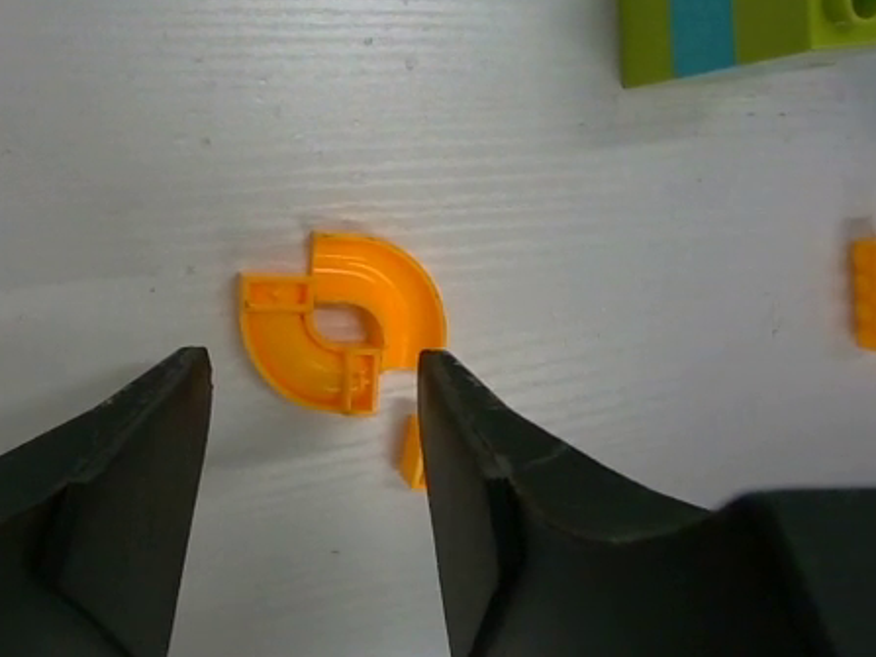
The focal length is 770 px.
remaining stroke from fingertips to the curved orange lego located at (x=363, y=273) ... 30 mm
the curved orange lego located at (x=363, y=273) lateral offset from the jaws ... 8 mm right
